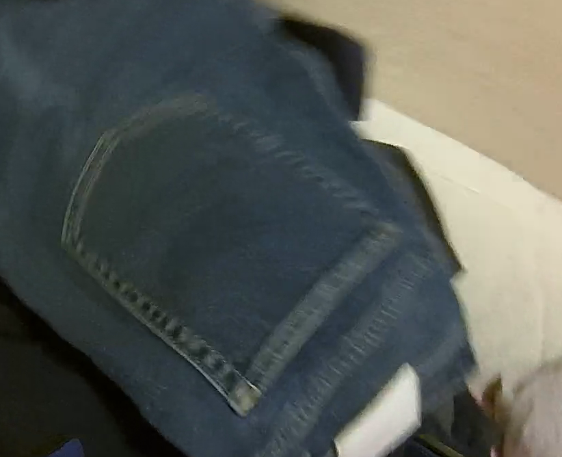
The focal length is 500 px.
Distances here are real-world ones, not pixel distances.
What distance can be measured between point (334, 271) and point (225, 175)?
0.281ft

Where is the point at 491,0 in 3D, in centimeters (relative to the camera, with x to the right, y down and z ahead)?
(28.5, -31.8, 60.0)

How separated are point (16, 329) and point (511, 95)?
69.7 cm

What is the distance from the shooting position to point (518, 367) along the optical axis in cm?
72.2

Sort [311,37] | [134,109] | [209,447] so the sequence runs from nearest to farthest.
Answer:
[209,447]
[134,109]
[311,37]

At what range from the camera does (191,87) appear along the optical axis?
333 millimetres

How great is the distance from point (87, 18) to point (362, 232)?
250 mm

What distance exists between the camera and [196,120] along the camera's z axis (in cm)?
32.1

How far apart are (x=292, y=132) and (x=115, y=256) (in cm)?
14.5

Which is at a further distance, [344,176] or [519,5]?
[519,5]

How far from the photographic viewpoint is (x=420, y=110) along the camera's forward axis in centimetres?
68.2

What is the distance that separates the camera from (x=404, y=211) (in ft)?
1.162

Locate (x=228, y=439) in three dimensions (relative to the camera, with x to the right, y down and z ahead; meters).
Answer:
(-0.025, 0.103, 0.234)

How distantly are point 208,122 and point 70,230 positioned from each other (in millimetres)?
110

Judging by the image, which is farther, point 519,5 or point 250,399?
point 519,5

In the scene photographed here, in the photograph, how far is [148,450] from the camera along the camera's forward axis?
265 millimetres

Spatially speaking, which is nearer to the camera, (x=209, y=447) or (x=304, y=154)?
(x=209, y=447)

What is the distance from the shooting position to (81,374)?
270mm

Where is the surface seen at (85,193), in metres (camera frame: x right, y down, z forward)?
(-0.117, -0.024, 0.291)

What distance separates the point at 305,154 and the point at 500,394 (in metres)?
0.568

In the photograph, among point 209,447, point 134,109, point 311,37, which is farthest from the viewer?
point 311,37

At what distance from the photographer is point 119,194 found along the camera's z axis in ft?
0.948

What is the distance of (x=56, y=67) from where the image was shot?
32.2 centimetres
